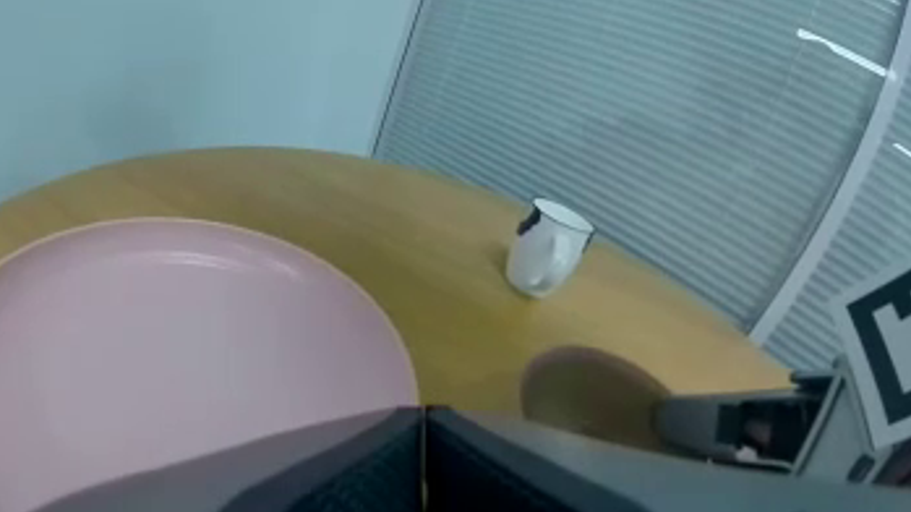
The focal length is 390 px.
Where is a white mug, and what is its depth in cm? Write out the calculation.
Position in the image: (552, 239)
Edge pixels: (517, 235), (574, 266)
Size in the image = √((574 - 517)² + (266 - 235)²) = 65 px
True size ≈ 6.8 cm
Distance = focal length · true size / size in the image = 390 · 6.8 / 65 = 40.8 cm
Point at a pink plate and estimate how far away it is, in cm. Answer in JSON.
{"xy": [139, 346], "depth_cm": 19.6}
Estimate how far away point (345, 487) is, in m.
0.070
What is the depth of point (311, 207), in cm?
43.8
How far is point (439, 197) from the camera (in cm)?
60.9
